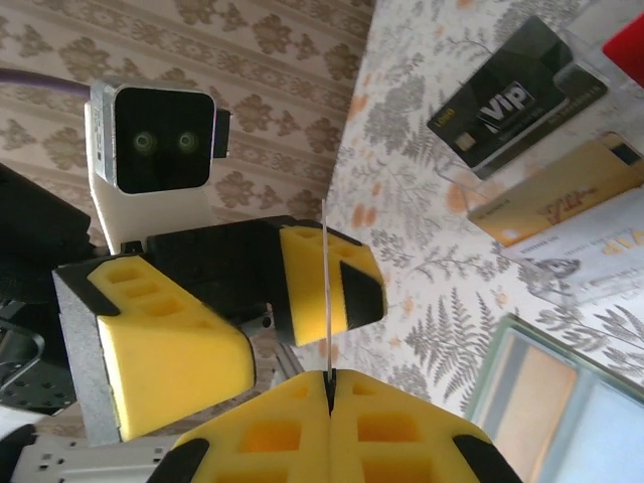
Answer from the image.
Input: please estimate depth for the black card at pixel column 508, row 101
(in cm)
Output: 21.9
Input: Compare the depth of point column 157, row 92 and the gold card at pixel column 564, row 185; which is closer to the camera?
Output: point column 157, row 92
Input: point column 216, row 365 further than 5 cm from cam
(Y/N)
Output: Y
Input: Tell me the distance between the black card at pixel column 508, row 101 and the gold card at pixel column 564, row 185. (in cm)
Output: 5.6
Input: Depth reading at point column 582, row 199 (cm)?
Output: 20.7
